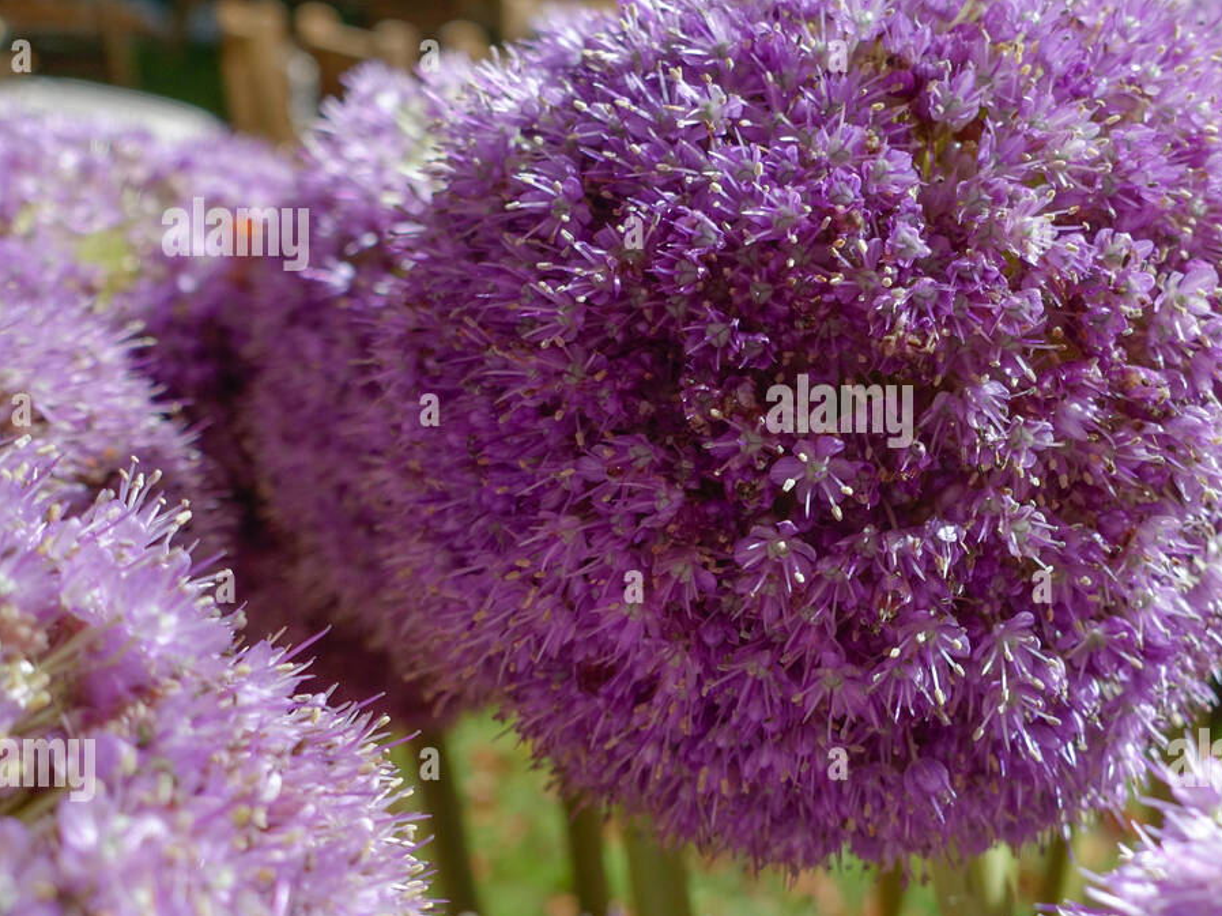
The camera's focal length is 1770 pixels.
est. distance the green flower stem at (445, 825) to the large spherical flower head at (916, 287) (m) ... 0.214
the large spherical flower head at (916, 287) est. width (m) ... 0.151
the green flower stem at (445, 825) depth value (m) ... 0.416
